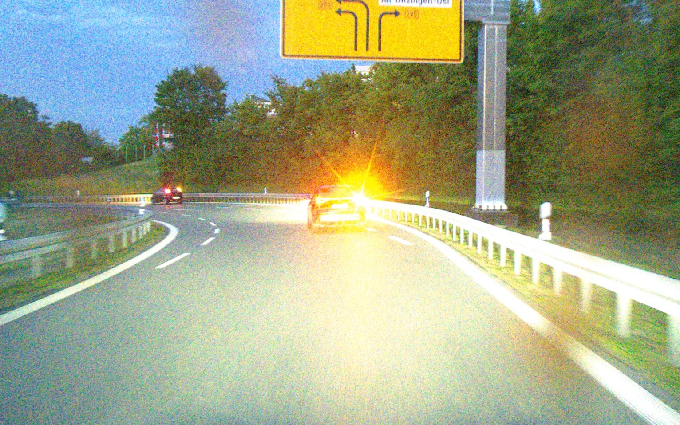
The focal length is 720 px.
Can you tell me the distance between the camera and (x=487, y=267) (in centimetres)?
1391

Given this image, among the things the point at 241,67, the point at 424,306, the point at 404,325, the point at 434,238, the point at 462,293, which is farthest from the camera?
the point at 241,67

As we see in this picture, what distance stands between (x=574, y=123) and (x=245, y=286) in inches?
587

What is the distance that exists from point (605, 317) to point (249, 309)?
4.42 m

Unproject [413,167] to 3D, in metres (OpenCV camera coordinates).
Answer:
(4.26, -2.48, 41.51)

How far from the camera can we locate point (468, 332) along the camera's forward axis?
759 centimetres

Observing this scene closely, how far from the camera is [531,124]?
24.4 metres

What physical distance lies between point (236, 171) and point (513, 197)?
143ft

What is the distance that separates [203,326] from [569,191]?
15949 millimetres

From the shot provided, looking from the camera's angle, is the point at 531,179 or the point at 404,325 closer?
the point at 404,325

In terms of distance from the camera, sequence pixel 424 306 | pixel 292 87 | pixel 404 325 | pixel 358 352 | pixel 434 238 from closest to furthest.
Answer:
pixel 358 352, pixel 404 325, pixel 424 306, pixel 434 238, pixel 292 87

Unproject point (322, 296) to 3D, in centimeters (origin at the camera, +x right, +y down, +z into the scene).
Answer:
(-25, 114, 1034)

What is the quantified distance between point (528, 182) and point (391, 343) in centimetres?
1898

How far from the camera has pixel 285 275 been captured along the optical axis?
1299 cm

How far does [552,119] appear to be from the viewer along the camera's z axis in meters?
24.0

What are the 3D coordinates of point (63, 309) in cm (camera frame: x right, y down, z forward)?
(-359, 120, 954)

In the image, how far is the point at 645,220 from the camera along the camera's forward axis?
17.0 metres

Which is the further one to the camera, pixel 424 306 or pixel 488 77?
pixel 488 77

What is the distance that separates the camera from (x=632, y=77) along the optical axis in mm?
17867

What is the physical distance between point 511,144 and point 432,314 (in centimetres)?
1655

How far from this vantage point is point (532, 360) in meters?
6.40

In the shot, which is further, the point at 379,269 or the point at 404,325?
the point at 379,269

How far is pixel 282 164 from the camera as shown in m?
61.6
